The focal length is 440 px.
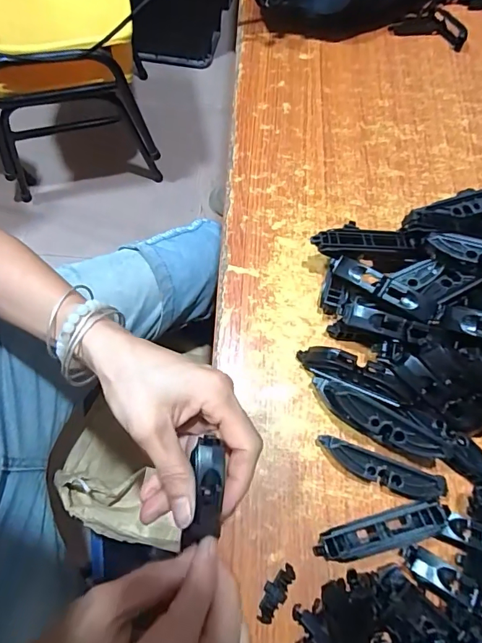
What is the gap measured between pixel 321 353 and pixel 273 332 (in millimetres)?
42

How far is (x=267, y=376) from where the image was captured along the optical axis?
0.347m

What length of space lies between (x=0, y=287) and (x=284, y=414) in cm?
23.3

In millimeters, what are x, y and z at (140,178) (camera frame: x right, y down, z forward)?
(-266, -377, 1080)

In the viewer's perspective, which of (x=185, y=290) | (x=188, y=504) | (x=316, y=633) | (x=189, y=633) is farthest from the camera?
(x=185, y=290)

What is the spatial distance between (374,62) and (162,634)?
512 millimetres

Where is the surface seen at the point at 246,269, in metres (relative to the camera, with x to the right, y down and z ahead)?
(0.002, -0.046, 0.372)

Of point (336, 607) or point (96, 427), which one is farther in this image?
point (96, 427)

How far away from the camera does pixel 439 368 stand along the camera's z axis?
319 mm

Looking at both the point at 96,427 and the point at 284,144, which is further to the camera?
the point at 96,427

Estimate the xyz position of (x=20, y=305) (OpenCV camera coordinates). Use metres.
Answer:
(-0.165, -0.013, 0.304)

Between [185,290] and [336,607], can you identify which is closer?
[336,607]

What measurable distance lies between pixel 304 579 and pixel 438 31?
52.8cm

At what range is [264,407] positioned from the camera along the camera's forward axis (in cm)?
33.9

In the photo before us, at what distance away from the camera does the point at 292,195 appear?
15.71 inches

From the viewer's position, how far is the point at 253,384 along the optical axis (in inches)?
13.53

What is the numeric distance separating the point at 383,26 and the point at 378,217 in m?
0.239

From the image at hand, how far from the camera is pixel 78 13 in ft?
2.384

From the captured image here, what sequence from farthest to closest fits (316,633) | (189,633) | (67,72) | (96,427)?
1. (67,72)
2. (96,427)
3. (316,633)
4. (189,633)

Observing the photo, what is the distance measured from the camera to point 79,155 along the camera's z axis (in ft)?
3.488

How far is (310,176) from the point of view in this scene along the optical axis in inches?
16.01

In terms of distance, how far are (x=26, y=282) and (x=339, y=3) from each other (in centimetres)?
42.1

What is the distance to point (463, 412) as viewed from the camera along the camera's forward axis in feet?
1.070
